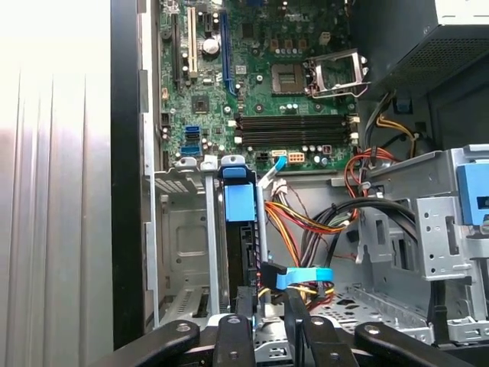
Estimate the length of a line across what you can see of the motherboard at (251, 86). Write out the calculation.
Actual size ≈ 22.0 cm
Opposite edges: (161, 86), (341, 86)
Size in the image = 341 - 161 = 180 px
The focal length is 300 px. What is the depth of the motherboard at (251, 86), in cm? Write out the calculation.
Depth = focal length · actual size / size in the image = 300 · 22.0 / 180 = 36.7 cm
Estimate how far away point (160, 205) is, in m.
0.357
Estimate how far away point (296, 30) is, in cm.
39.2
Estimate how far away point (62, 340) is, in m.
0.341
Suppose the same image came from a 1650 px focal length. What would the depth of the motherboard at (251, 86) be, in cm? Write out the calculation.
Depth = focal length · actual size / size in the image = 1650 · 22.0 / 180 = 201.7 cm
